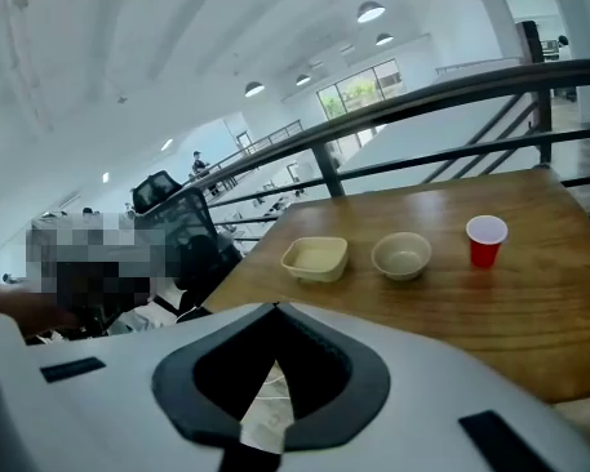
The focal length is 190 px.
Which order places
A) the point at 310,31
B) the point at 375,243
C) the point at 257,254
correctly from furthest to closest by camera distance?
1. the point at 310,31
2. the point at 257,254
3. the point at 375,243

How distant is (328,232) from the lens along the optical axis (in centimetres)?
59.9

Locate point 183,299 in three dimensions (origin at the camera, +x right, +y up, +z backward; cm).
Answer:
(-70.1, -43.0, -113.3)

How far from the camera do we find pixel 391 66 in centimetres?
431.1

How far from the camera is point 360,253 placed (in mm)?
474

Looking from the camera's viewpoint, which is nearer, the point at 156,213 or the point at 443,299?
the point at 443,299

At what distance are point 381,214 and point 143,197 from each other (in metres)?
1.299

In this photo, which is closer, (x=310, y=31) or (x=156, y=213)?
(x=156, y=213)

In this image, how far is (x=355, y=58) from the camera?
14.574 feet

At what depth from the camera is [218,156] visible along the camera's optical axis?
17.704 feet

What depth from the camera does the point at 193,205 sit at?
1108 mm

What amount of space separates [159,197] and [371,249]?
3.981 feet

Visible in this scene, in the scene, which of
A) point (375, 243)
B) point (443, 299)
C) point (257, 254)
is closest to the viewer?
point (443, 299)

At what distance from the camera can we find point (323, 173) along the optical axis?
0.815 metres

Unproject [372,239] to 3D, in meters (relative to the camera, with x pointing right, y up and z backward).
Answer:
(0.199, -0.011, -0.494)

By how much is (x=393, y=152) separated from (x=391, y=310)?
6.456ft

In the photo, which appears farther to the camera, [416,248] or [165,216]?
[165,216]

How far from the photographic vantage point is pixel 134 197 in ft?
3.243

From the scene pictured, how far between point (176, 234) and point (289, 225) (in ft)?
2.694

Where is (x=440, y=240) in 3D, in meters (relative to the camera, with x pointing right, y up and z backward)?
(0.321, -0.017, -0.388)

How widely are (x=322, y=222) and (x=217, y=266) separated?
33.06 inches

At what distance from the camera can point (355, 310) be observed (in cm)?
36.2

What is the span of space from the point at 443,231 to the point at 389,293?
0.663 ft
